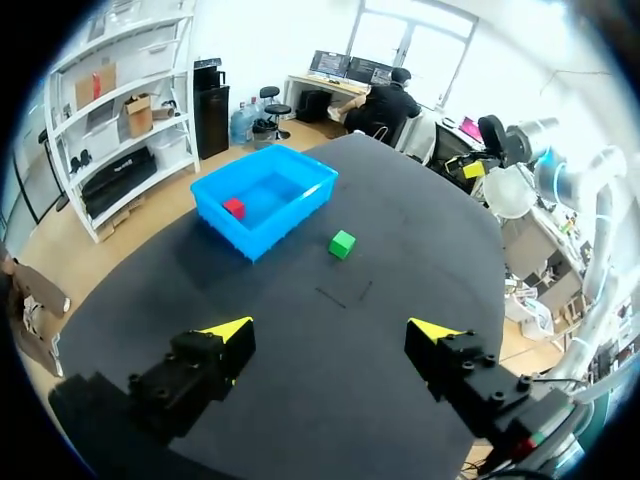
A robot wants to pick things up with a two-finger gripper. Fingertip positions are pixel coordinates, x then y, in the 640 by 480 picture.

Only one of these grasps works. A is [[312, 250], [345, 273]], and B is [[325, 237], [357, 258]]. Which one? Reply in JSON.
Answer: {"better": "B", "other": "misses"}

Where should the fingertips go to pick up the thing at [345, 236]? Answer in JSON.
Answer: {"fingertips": [[328, 240], [354, 255]]}

